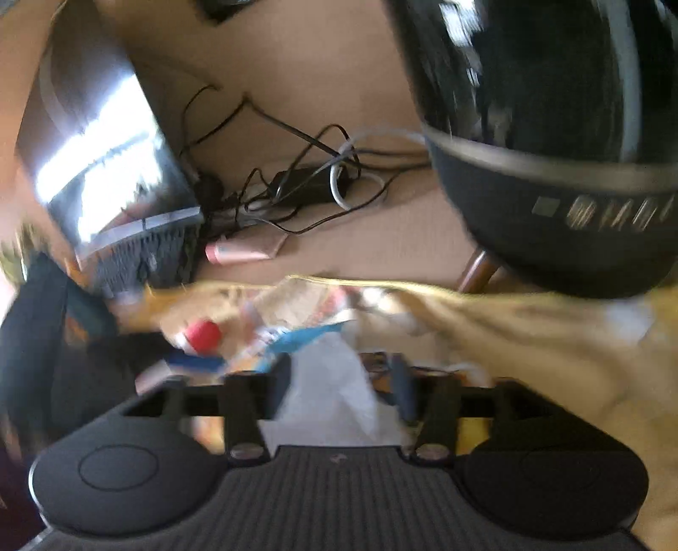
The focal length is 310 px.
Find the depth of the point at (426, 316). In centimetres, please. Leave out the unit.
24.1
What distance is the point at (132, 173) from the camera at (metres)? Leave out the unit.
0.348
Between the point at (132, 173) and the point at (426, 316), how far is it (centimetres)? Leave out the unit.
41.0
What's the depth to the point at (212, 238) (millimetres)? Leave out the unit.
479
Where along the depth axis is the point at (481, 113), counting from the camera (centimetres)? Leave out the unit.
11.9
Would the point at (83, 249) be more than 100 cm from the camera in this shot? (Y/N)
N
